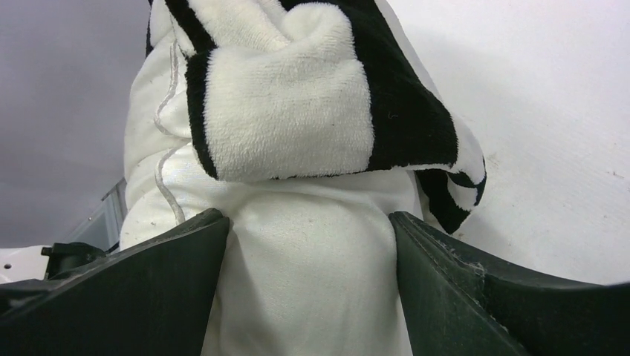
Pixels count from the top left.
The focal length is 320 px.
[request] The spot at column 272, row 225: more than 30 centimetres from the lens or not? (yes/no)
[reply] No.
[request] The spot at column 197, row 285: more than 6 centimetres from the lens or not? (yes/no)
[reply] Yes.
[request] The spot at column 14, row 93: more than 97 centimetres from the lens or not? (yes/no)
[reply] No.
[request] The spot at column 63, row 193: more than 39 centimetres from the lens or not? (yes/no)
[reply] Yes.
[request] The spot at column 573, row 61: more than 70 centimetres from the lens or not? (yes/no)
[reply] No.
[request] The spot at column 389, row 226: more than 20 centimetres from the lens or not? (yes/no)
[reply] No.
